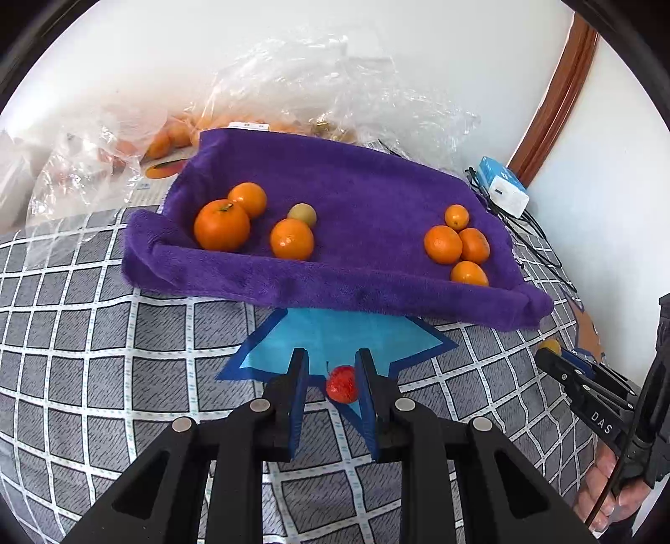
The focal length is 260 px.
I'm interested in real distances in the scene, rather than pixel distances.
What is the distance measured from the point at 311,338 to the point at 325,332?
0.41 inches

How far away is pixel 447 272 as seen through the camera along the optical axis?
0.763 ft

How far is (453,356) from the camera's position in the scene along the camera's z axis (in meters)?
0.185

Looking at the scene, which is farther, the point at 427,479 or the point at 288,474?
the point at 288,474

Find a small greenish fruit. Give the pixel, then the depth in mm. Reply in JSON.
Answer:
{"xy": [302, 214], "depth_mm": 200}

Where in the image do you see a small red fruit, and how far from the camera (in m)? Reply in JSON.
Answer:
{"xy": [342, 384], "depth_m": 0.136}

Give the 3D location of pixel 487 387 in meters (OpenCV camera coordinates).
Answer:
(0.129, 0.080, 0.173)

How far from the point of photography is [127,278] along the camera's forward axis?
0.137 m

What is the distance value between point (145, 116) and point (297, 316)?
0.329m

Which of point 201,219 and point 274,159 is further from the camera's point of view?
point 274,159

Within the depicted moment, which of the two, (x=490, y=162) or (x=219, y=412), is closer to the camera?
(x=219, y=412)

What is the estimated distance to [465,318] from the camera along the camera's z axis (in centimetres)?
20.3

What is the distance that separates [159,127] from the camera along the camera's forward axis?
0.205 m

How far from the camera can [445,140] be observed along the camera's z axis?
0.358m

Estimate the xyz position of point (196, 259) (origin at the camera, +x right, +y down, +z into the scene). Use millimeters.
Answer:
(-80, -19, 138)

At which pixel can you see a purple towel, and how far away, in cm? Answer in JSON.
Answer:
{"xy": [356, 184], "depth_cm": 28.5}

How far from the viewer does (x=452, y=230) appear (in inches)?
8.98

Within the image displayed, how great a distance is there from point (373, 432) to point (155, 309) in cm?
15.7

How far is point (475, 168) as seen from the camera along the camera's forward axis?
497 mm

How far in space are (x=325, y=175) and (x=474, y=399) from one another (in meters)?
0.274
